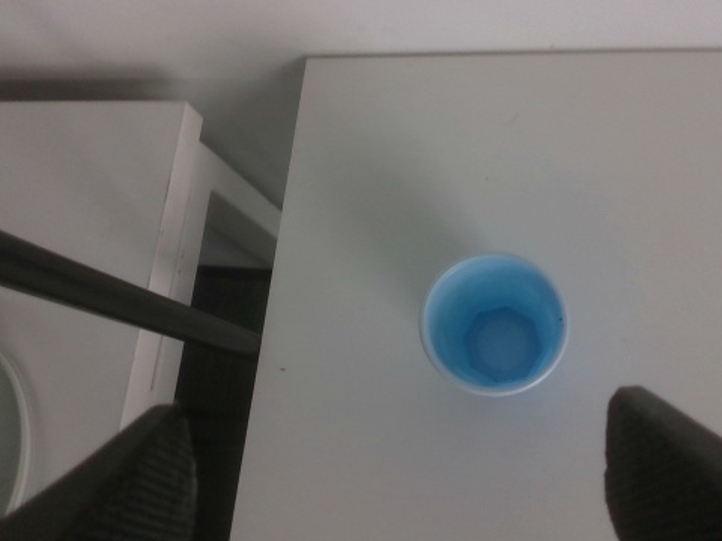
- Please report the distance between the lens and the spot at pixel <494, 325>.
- around 0.396 meters
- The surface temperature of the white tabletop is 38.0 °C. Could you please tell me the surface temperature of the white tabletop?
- 38.0 °C
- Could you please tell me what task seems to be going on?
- Possibly reaching for a cup
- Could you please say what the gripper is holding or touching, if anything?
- Nothing, as far as can be seen
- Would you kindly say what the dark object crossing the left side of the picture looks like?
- A dark, slanted bar
